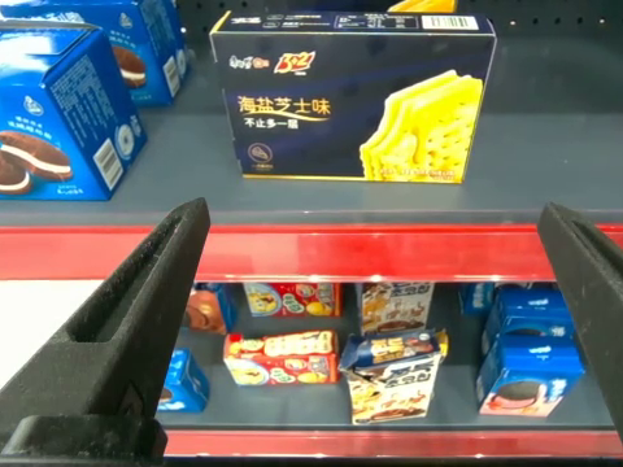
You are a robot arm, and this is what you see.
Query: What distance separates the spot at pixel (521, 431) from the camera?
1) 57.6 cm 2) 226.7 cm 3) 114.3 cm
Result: 1
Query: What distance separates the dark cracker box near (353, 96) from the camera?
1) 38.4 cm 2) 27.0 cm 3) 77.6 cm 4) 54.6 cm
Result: 2
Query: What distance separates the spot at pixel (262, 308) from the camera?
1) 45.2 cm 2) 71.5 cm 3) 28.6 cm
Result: 2
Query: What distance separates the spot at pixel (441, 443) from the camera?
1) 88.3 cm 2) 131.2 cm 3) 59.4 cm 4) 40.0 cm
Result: 3
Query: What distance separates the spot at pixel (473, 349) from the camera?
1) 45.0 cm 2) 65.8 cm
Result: 2
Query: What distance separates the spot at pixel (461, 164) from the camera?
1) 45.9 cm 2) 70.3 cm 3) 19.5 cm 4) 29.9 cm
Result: 4
